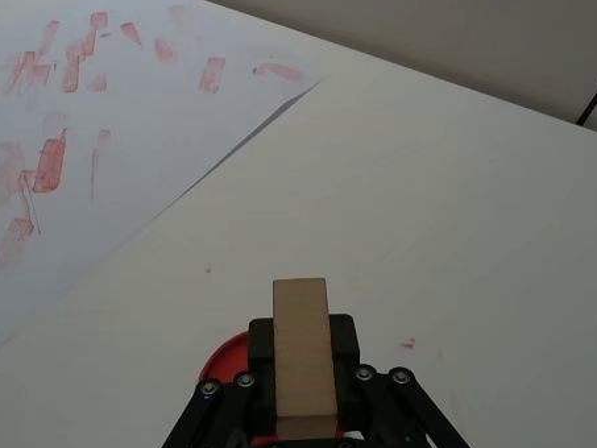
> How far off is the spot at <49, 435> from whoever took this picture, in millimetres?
I'd say 208 mm.
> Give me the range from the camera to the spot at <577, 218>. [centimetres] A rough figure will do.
Estimated at 32 cm.
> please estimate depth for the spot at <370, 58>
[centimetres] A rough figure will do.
Estimated at 38 cm.
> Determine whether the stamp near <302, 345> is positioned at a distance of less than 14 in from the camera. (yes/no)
yes
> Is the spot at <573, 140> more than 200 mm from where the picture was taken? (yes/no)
yes
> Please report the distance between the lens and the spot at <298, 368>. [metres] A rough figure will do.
That's 0.15 m.
